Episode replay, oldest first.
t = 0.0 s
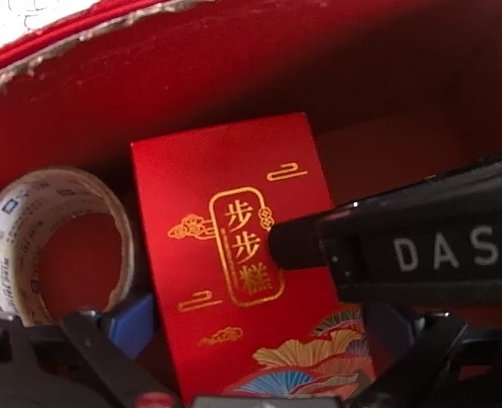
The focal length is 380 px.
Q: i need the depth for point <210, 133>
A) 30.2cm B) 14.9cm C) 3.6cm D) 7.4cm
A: B
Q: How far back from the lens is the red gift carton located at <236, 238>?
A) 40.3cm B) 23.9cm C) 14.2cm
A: C
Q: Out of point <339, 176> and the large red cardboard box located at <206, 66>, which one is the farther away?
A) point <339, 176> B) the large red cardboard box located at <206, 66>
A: A
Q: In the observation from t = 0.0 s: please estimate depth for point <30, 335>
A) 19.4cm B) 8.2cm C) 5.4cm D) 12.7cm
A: B
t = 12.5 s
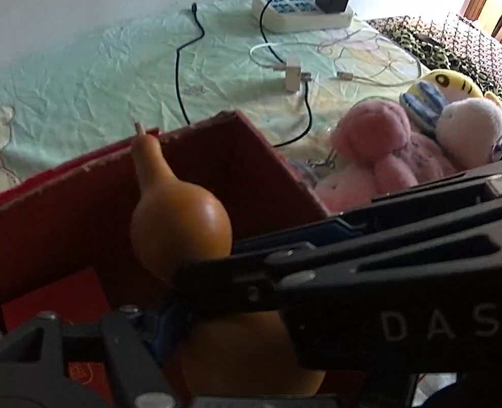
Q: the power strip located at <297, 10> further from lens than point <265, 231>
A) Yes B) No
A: A
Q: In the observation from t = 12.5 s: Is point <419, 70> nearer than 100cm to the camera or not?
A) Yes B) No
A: A
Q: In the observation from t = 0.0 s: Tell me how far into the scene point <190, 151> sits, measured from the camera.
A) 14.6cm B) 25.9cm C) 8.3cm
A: A
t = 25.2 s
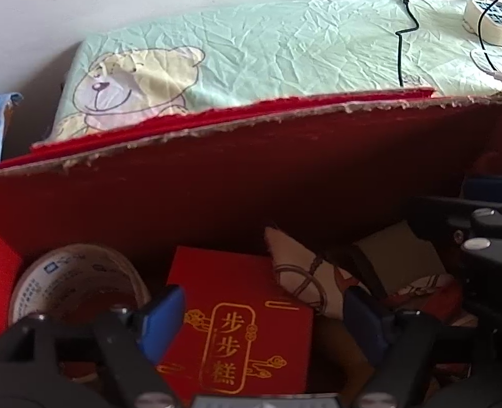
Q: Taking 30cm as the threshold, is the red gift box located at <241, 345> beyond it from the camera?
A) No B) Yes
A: A
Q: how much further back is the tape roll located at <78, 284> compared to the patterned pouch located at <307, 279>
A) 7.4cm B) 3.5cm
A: B
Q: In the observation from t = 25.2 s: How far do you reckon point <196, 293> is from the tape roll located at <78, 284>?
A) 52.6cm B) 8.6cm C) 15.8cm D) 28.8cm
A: B
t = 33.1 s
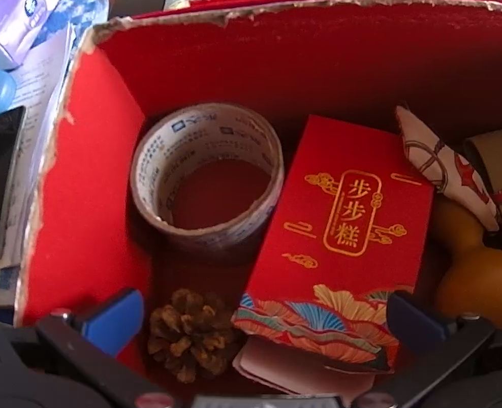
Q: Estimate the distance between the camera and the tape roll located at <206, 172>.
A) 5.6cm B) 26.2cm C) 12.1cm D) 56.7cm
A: B
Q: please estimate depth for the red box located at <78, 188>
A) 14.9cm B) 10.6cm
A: A
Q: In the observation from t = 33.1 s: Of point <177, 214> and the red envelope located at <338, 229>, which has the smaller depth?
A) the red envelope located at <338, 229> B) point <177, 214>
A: A
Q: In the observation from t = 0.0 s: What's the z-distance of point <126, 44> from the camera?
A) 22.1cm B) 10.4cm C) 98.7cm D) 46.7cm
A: B
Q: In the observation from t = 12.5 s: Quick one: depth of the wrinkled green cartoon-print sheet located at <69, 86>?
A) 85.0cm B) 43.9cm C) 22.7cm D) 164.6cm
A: B
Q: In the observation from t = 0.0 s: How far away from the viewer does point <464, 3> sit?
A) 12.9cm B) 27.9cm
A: A
